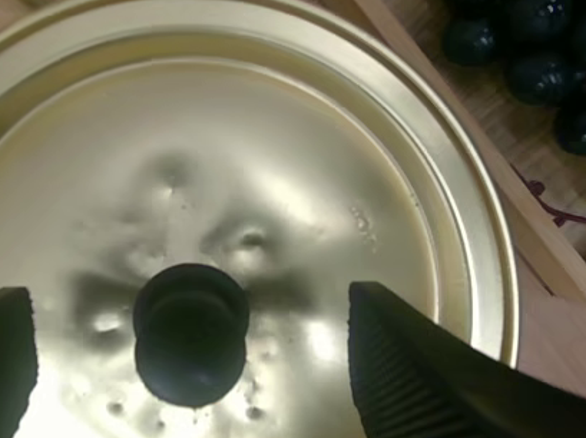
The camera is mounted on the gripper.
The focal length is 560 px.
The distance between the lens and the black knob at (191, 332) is one hundred fourteen millimetres.
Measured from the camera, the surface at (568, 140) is two hundred millimetres away.
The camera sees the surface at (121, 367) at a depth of one hundred thirty-eight millimetres.
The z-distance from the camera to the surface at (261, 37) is one hundred thirty-nine millimetres.
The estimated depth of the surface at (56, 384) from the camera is one hundred thirty-eight millimetres.
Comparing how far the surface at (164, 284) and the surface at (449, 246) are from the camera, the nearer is the surface at (164, 284).
